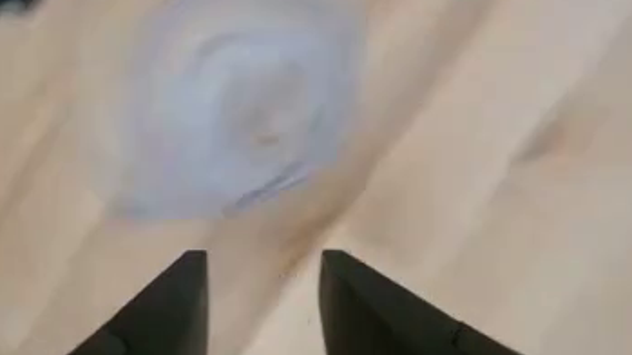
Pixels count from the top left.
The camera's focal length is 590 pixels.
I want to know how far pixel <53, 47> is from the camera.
27.0 centimeters
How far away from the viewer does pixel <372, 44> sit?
26.0 centimeters
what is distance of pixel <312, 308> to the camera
26.4 centimeters
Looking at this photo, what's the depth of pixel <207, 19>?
26.4 centimeters
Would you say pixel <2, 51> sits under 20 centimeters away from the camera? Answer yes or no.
no
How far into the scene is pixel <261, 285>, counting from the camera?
26.5 centimeters
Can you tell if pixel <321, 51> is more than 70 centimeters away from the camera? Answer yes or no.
no
